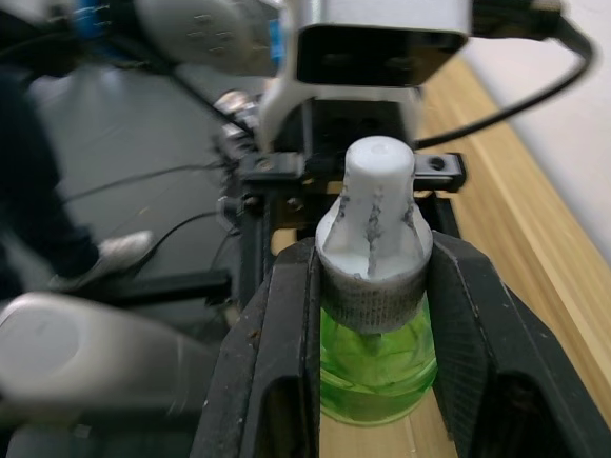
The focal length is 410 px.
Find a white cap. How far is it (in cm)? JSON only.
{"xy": [373, 236], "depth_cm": 8.3}
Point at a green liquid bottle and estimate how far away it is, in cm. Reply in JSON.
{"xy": [375, 376], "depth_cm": 10.4}
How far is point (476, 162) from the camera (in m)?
0.411
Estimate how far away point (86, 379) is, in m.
0.308
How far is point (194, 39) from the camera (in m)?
0.202
